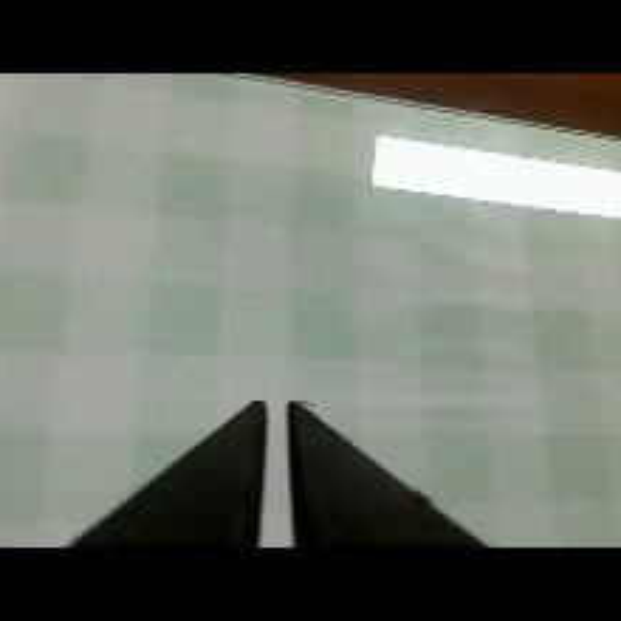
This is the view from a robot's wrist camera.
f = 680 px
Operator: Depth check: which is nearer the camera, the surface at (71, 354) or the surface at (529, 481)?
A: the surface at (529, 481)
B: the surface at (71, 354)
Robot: B
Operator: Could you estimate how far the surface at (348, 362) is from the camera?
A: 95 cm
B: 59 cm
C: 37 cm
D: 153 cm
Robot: C
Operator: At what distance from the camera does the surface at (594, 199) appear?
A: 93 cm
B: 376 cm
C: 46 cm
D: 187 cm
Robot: C
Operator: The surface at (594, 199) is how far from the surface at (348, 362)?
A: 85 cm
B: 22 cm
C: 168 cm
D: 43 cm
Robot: B
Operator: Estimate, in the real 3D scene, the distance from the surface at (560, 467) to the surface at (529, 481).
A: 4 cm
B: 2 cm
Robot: B
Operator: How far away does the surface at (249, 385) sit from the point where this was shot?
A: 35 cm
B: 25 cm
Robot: A
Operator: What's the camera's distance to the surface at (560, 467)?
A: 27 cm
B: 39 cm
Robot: B
